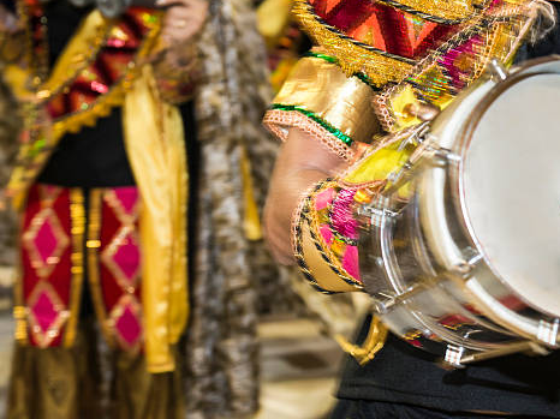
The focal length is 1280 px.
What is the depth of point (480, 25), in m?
1.201
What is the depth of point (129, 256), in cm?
234.4
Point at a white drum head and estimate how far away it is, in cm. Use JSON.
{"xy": [537, 186], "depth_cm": 110.4}
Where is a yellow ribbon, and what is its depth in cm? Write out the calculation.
Position in the image: (159, 214)
Edge pixels: (149, 65), (168, 370)
Size in pixels = √((168 - 149)² + (370 - 65)²) = 306 px
Physical size ≈ 56.3 cm
Depth = focal length × physical size / size in pixels = 1280 × 56.3 / 306 = 235.5 cm
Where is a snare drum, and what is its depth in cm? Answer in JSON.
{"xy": [512, 215], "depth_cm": 109.3}
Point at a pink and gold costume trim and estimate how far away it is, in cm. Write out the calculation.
Position in the image: (117, 265)
Edge pixels: (111, 189), (121, 348)
Size in pixels = √((121 - 111)² + (348 - 189)²) = 159 px
Physical size ≈ 29.4 cm
Depth = focal length × physical size / size in pixels = 1280 × 29.4 / 159 = 236.7 cm
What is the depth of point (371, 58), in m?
1.248
